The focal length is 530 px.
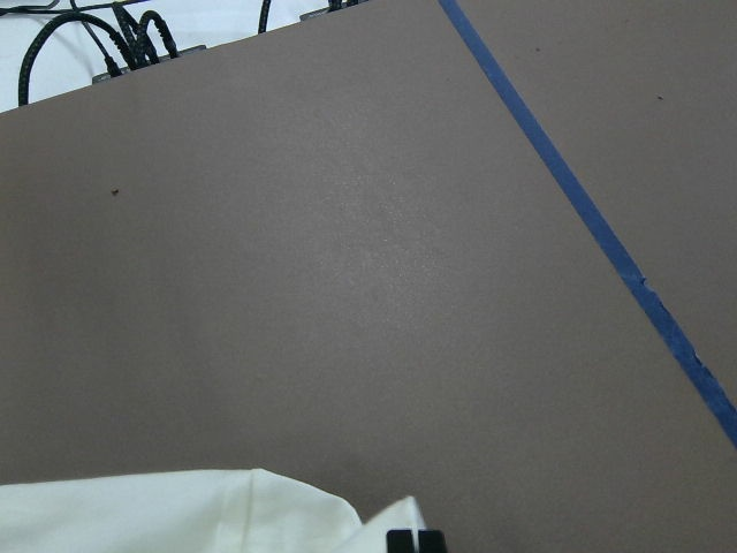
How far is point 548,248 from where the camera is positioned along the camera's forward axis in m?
0.255

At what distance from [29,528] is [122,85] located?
22.8 centimetres

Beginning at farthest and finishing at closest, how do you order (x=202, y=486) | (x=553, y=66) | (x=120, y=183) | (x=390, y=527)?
(x=553, y=66) > (x=120, y=183) > (x=202, y=486) > (x=390, y=527)

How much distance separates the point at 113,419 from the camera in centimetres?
22.1

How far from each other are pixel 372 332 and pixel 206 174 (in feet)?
0.399

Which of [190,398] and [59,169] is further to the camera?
[59,169]

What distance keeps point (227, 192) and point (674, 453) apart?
0.232 metres

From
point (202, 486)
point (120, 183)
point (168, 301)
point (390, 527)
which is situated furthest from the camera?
point (120, 183)

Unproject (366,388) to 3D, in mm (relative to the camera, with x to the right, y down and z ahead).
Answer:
(-1, 48, 226)

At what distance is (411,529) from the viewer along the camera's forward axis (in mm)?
166

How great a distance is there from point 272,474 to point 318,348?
0.055 meters

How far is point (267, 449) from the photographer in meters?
0.215

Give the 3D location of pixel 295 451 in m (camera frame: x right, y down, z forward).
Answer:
(-0.030, 0.071, 0.215)

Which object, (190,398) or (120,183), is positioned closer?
(190,398)

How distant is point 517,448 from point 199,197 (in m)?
0.190

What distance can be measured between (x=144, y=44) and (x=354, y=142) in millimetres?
168

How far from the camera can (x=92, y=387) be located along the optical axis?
22.7 centimetres

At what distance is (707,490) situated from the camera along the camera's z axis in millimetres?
208

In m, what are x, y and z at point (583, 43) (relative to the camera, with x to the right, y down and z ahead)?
(0.126, -0.137, 0.313)

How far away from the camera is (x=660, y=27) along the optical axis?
0.318m

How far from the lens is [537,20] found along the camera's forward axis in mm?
322

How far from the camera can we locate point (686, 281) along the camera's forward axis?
0.246 m
